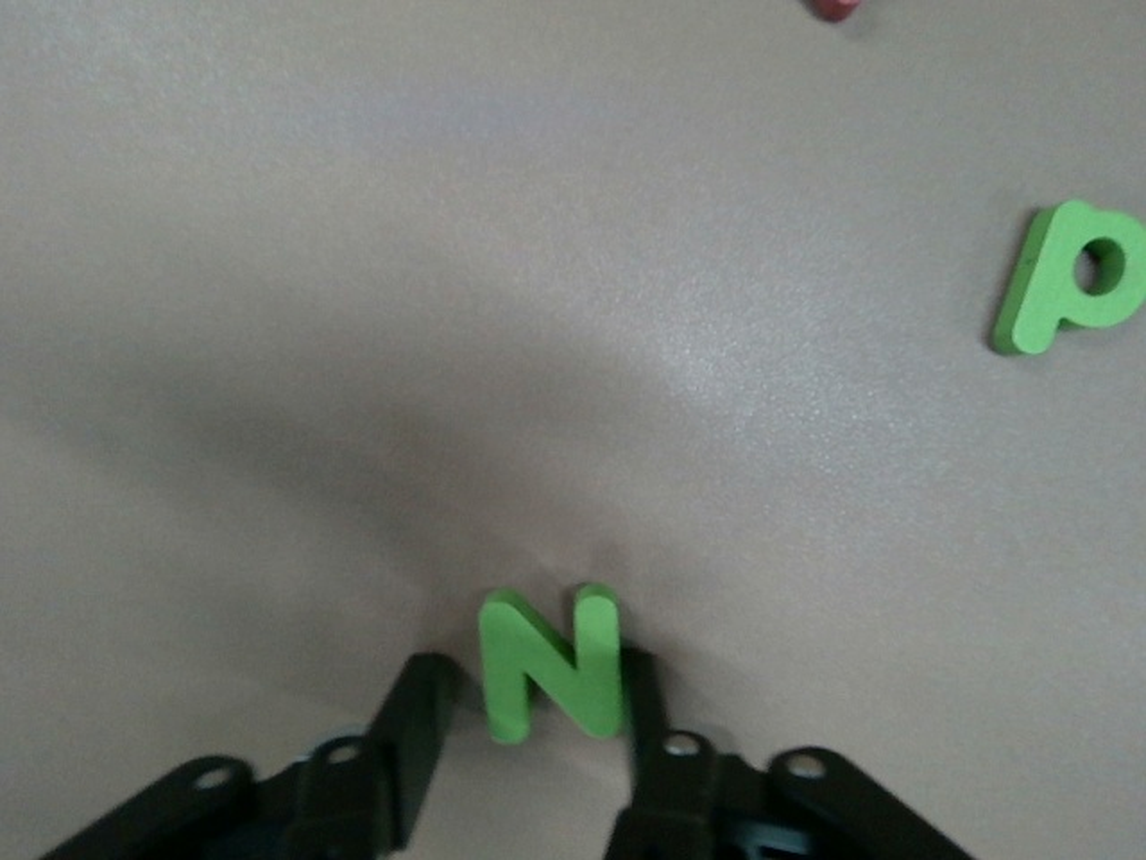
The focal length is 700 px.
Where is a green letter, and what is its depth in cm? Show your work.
Position in the image: (523, 649)
Edge pixels: (485, 667), (619, 659)
Apparent span = sqrt((619 - 485)^2 + (667 - 659)^2) = 134 px
True span ≈ 2.8 cm
Distance from the camera = focal length * true span / apparent span = 700 * 2.8 / 134 = 14.6 cm
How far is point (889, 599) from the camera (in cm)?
15.2
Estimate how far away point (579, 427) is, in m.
0.149
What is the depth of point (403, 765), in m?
0.125
